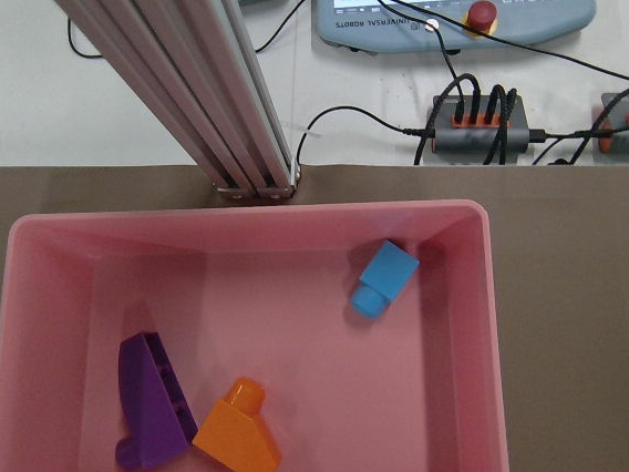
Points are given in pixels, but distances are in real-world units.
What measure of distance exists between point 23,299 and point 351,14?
43.0 cm

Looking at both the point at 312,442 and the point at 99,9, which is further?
the point at 312,442

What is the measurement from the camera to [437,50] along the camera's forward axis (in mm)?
557

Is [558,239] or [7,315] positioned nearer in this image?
[7,315]

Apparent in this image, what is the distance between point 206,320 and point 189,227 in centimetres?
9.4

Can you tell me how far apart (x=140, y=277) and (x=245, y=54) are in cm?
25.2

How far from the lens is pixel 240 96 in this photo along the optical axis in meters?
0.268

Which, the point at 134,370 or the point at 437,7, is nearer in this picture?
the point at 134,370

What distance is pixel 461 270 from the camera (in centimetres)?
37.6

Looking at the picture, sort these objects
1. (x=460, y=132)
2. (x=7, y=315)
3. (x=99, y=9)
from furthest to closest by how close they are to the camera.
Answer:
(x=460, y=132)
(x=7, y=315)
(x=99, y=9)

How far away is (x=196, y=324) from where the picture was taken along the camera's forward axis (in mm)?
427

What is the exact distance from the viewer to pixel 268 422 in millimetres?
406

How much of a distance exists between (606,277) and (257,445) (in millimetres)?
302

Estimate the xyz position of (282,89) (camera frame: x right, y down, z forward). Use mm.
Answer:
(-36, -169, 585)

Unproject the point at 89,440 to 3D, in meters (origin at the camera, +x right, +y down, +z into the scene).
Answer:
(-0.181, 0.164, 0.415)

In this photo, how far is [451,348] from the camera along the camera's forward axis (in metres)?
0.405

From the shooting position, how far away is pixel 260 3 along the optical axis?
610mm

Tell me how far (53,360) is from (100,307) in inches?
2.41

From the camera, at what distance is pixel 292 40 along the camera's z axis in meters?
0.598

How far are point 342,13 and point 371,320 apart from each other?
1.146 feet

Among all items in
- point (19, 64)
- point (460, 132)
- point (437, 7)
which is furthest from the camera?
point (19, 64)

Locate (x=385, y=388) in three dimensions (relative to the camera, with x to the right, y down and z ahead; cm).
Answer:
(5.6, 11.9, 40.3)

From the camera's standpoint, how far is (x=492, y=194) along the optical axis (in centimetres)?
43.1
